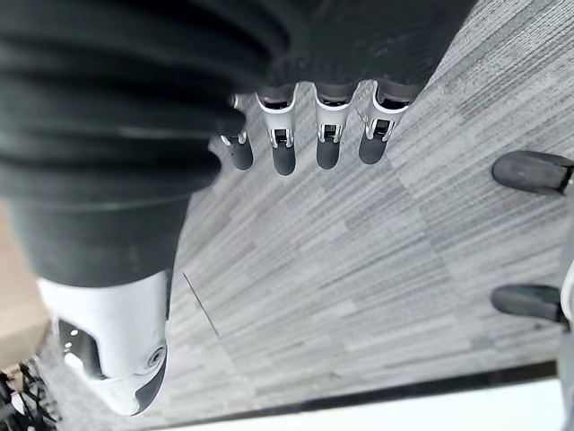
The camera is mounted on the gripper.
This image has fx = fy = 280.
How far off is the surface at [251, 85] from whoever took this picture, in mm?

66 mm

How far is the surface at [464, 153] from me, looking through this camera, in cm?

53.8 cm

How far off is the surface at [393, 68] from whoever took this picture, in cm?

8.1 cm

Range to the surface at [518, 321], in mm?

573 mm

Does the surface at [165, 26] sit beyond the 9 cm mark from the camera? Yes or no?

no

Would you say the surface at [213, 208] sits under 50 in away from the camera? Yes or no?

yes

